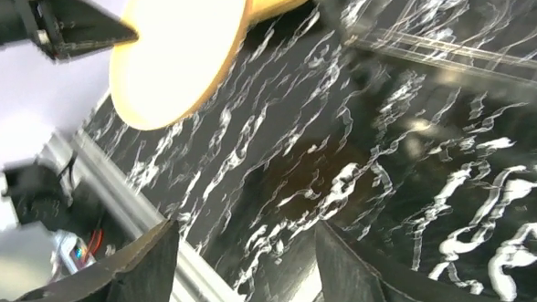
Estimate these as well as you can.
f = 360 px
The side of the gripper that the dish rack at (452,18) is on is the right.
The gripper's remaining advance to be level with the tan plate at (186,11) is 28 centimetres.
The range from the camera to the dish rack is 41 centimetres.
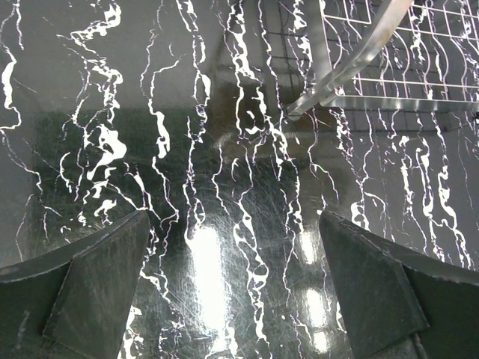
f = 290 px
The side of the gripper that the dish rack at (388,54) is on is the right.
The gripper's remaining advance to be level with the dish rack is 37 centimetres.
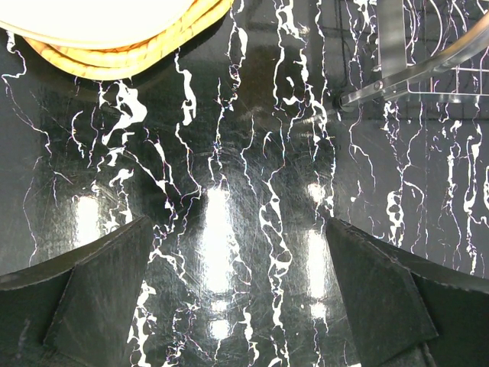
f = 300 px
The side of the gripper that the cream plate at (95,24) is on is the left.
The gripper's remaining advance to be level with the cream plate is 12 centimetres.
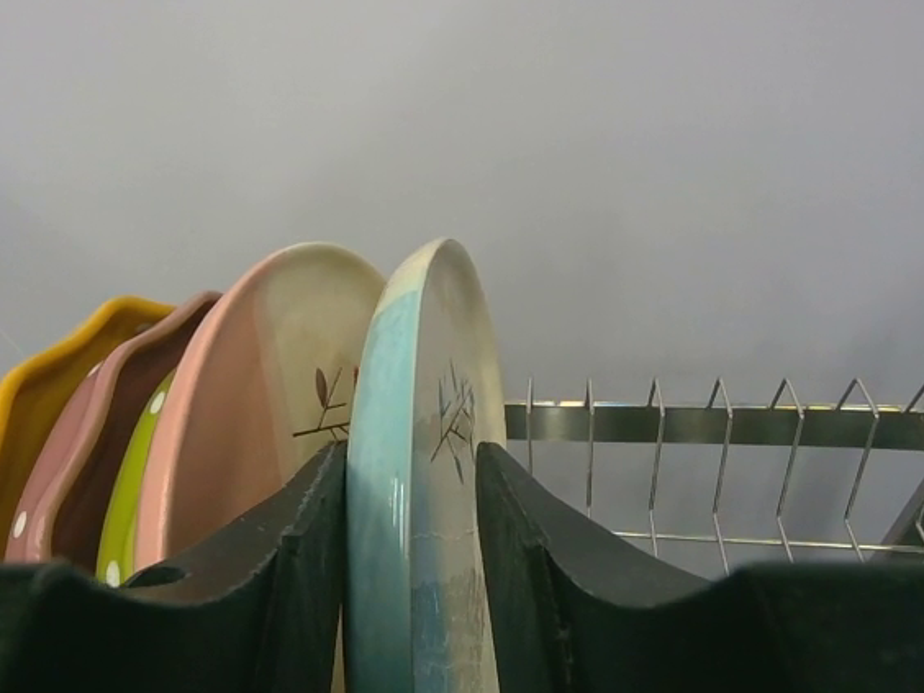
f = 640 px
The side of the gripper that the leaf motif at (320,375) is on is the left.
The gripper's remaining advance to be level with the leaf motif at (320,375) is 5 centimetres.
